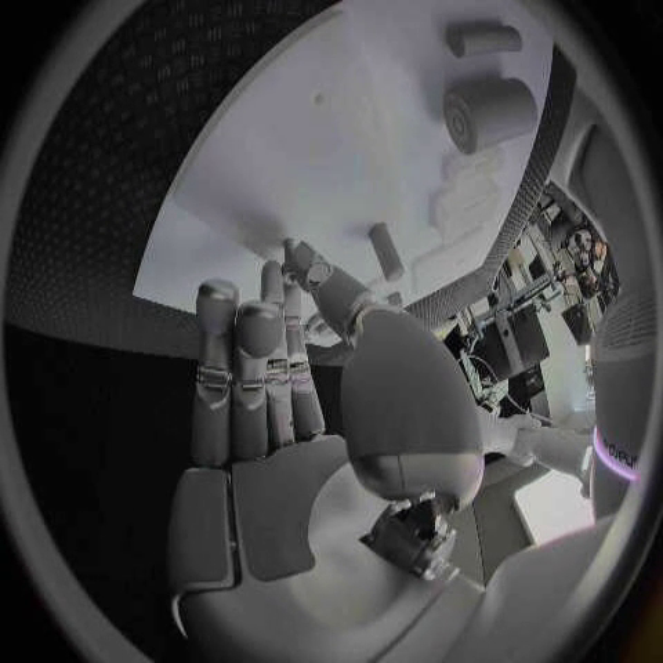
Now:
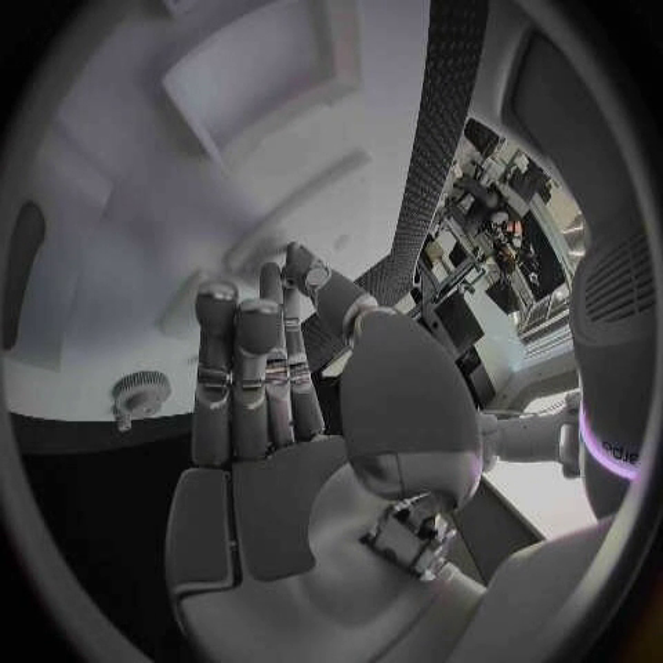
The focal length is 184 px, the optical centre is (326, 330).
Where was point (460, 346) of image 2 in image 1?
[527, 361]
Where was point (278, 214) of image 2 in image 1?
[441, 247]
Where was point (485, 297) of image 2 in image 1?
[560, 319]
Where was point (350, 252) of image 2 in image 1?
[460, 265]
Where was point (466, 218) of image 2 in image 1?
[550, 229]
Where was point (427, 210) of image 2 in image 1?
[510, 241]
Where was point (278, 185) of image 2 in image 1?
[446, 237]
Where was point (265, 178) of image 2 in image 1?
[444, 234]
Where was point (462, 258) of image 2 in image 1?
[540, 272]
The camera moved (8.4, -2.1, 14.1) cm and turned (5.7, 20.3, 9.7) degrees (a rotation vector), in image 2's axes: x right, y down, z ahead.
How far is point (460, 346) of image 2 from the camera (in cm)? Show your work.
Match in image 1: (527, 361)
Lens distortion: too large to triangulate
Estimated depth ≈ 103.7 cm
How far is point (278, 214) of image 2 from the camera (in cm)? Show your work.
Match in image 1: (441, 247)
Lens distortion: too large to triangulate
Estimated depth ≈ 10.4 cm
